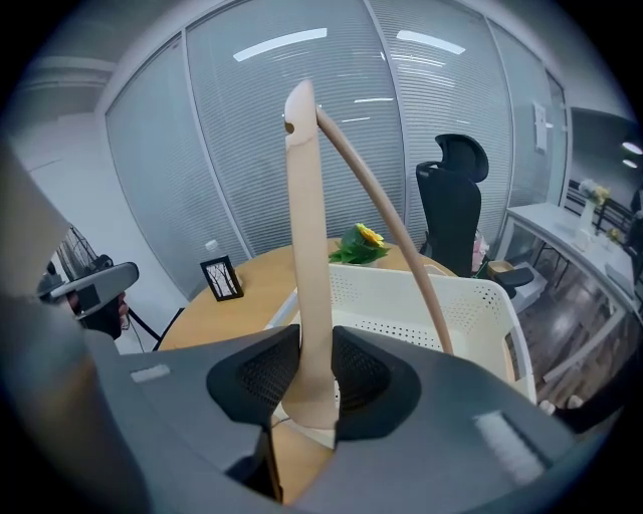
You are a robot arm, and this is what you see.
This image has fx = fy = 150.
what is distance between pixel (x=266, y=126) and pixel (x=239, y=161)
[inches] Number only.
9.4
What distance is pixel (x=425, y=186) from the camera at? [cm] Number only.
55.0
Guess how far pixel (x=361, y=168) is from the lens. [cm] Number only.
8.9
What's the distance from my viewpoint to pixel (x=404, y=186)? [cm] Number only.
75.7
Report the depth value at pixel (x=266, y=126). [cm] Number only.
62.0
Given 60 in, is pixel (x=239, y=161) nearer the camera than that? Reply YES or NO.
YES
